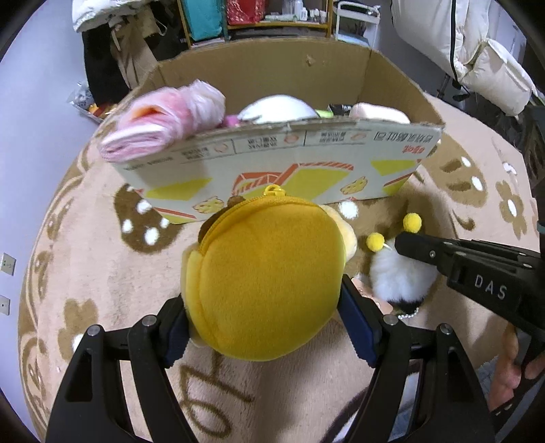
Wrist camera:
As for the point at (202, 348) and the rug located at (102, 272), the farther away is the rug located at (102, 272).
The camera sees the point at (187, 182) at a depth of 135 millimetres.
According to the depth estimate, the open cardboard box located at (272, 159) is 127 millimetres from the camera.
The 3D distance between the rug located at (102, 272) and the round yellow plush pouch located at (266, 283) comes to 204 millimetres.
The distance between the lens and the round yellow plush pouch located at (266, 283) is 81 millimetres.
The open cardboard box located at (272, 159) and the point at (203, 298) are 90 millimetres apart.
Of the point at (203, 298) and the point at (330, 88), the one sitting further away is the point at (330, 88).
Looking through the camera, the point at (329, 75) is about 195 millimetres away.
